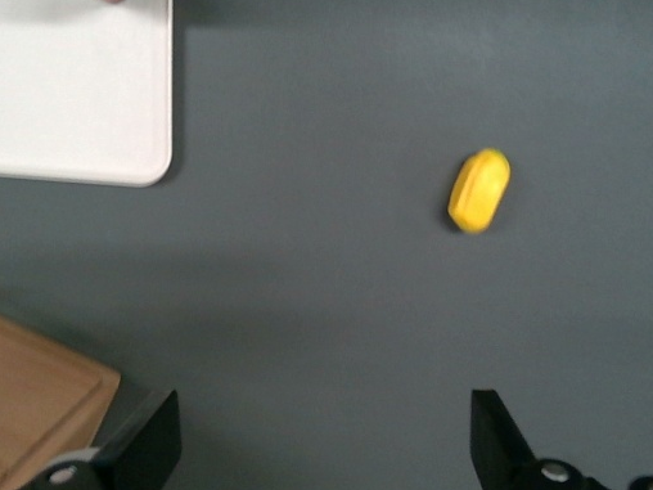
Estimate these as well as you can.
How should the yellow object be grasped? Turn the gripper to line up with it, then close gently across its narrow sides near the middle.
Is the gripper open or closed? Open
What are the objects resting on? A plain grey surface
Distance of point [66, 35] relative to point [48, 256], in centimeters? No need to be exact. about 23 cm
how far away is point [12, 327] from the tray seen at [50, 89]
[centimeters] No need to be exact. about 26 cm
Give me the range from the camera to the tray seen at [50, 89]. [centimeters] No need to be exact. about 49 cm
